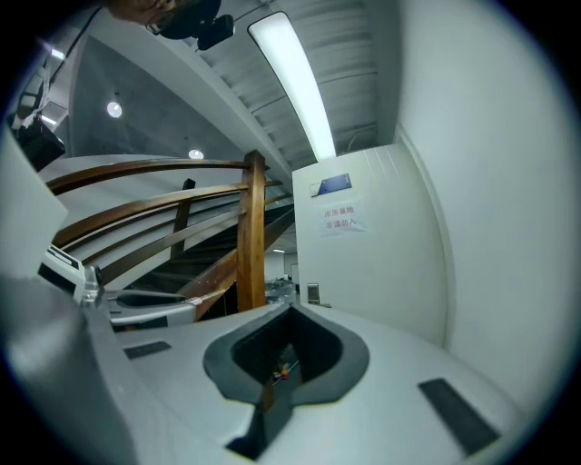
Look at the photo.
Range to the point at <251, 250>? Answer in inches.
36.0
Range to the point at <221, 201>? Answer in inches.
95.3
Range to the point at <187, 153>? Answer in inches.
64.6
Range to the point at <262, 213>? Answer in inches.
43.5
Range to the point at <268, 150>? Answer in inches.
46.5
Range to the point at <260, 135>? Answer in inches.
42.4
